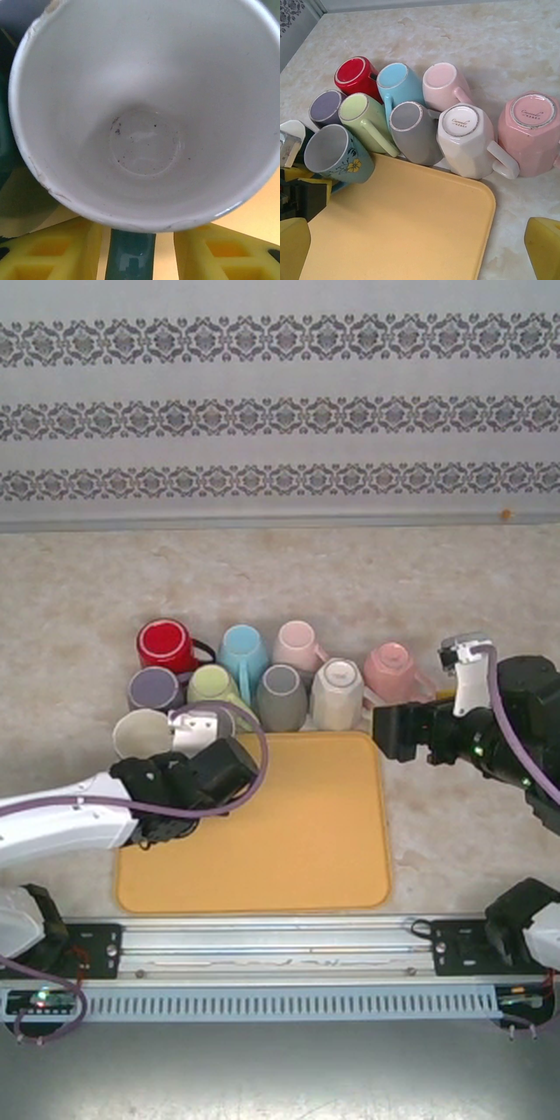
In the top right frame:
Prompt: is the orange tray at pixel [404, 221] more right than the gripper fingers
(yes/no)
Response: No

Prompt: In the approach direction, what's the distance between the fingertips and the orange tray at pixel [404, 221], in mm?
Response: 202 millimetres

